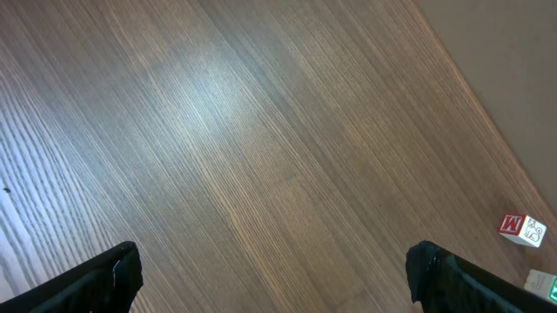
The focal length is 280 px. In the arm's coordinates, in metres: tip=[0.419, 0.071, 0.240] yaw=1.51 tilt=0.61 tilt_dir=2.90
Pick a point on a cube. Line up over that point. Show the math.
Cube: at (520, 229)
Where the gripper would land: (251, 214)
Gap right in the picture ≈ 0.333 m
Gap up in the picture ≈ -0.015 m
Picture right, in the arm's axes = (cos(yaw), sin(yaw)) = (cos(1.51), sin(1.51)) = (0.061, 0.998)
Picture up, in the arm's axes = (-sin(yaw), cos(yaw)) = (-0.998, 0.061)
Move = gap right · picture right + gap up · picture up = 0.333 · (0.061, 0.998) + (-0.015) · (-0.998, 0.061) = (0.035, 0.331) m
Goal = tip + move = (0.419, 0.071) + (0.035, 0.331) = (0.454, 0.402) m
Distance to move = √(0.035² + 0.331²) = 0.333 m
Lined up before the move (within 0.02 m)? 0.333 ≥ 0.02, so no
